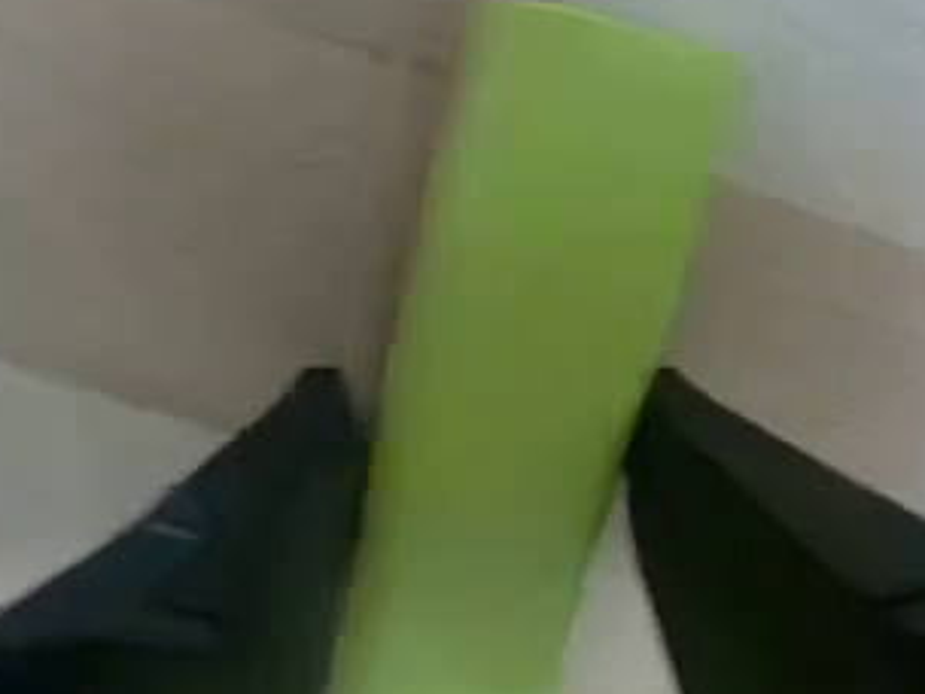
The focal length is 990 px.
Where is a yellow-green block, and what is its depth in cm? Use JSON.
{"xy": [594, 101], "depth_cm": 8.3}
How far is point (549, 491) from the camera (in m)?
0.09
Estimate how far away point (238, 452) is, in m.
0.08
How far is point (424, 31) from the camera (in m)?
0.09
